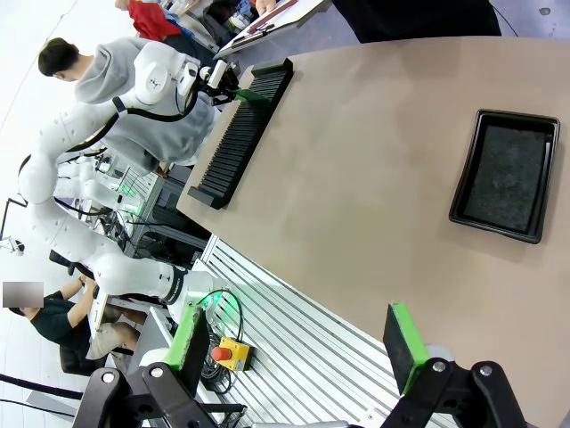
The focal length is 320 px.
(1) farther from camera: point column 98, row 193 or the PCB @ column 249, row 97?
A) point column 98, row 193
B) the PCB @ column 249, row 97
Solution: A
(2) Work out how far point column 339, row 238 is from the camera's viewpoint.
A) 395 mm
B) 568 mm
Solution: B
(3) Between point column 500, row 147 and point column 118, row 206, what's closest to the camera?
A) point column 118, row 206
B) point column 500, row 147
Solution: B
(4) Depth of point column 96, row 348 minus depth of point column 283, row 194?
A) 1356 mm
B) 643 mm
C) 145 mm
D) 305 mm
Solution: A
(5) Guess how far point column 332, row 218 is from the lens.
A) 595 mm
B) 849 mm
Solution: A
